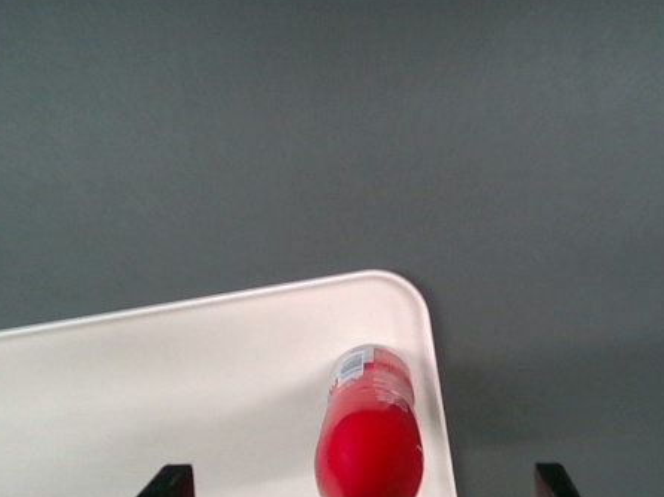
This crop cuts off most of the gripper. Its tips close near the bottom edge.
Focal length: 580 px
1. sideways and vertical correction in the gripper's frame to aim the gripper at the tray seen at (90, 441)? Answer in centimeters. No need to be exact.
19 cm left, 8 cm down
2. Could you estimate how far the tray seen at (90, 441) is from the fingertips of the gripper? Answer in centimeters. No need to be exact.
about 29 cm
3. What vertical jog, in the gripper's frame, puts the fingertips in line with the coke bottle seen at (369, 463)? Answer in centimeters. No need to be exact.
4 cm down
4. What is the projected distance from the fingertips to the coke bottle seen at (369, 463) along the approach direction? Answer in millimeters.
about 82 mm
